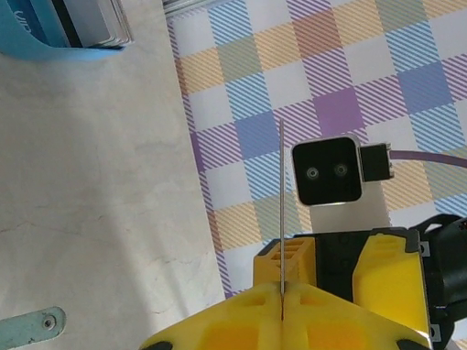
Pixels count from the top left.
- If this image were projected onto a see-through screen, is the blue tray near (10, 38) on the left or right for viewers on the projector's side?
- left
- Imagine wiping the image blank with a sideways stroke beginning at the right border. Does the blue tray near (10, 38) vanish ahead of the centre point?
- no
